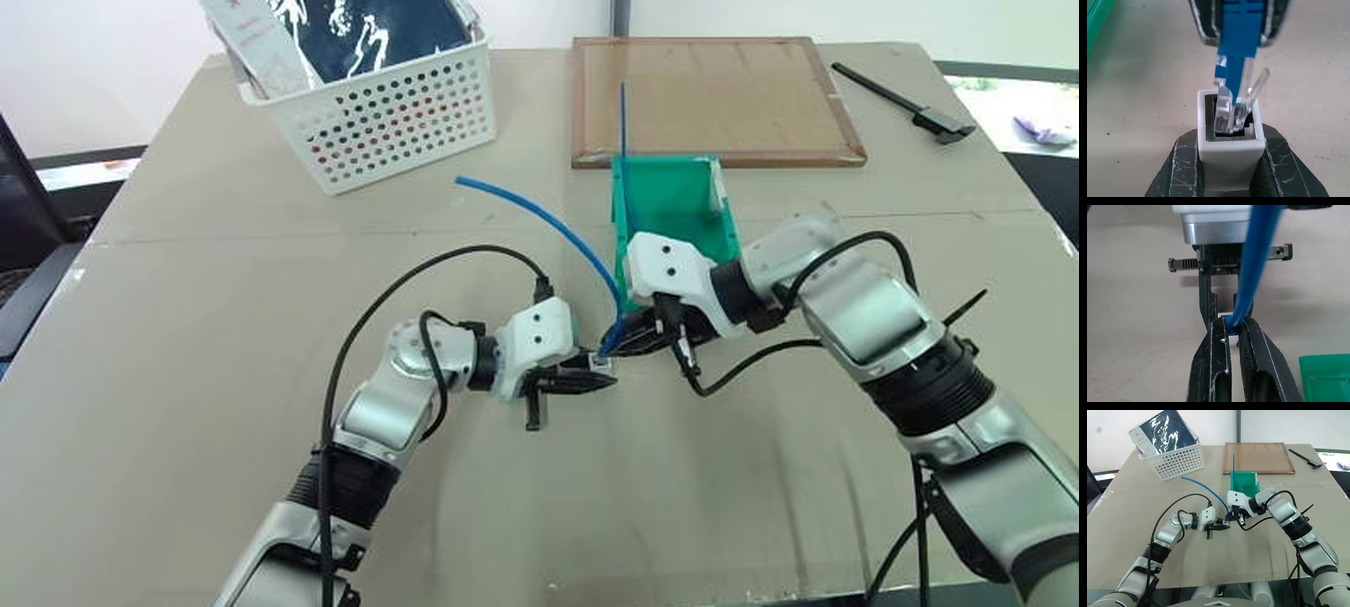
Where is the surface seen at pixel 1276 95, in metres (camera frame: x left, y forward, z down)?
(-0.025, 0.112, -0.001)

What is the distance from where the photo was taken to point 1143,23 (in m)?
0.141

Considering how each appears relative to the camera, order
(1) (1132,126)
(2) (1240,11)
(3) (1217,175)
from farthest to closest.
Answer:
(1) (1132,126) → (3) (1217,175) → (2) (1240,11)

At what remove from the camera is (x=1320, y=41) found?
134 mm

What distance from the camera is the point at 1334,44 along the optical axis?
0.132 meters

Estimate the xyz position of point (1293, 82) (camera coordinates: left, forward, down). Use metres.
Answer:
(-0.033, 0.116, -0.007)

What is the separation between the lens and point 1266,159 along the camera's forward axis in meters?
0.070

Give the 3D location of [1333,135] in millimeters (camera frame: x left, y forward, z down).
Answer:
(-44, 99, 14)

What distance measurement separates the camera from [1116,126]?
10.0 cm

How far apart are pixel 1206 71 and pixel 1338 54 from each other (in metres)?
0.065

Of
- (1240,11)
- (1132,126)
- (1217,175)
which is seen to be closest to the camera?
(1240,11)

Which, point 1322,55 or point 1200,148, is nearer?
point 1200,148

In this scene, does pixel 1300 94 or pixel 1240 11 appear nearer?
pixel 1240 11

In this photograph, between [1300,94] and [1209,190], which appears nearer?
[1209,190]

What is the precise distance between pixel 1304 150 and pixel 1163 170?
0.052 m

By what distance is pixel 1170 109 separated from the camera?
106mm

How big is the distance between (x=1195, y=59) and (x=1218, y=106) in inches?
2.59

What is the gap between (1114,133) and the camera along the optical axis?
0.321 feet

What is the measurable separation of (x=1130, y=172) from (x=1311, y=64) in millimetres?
93

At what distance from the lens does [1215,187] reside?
8.3cm

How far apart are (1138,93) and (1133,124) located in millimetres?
16

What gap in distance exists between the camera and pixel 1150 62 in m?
0.122
